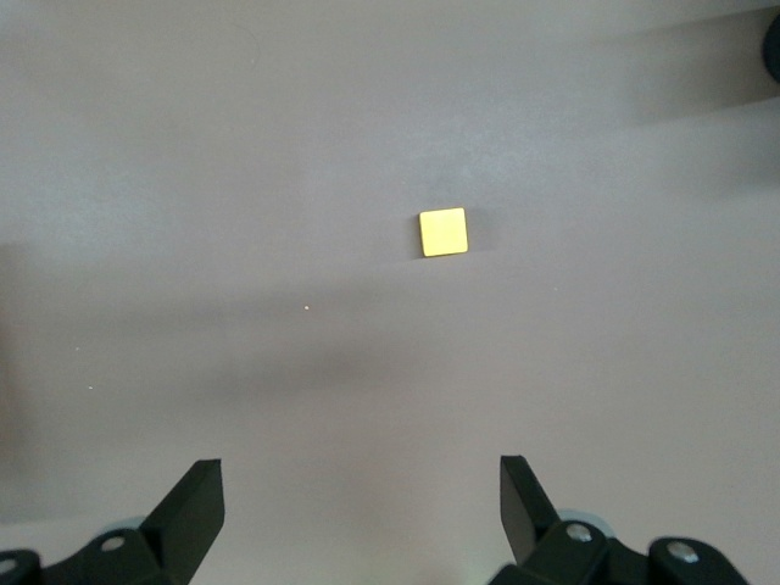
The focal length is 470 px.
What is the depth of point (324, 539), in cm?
65.4
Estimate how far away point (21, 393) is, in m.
0.631
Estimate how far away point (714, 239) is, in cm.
56.6
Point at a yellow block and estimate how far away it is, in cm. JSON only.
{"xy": [443, 226], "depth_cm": 52.7}
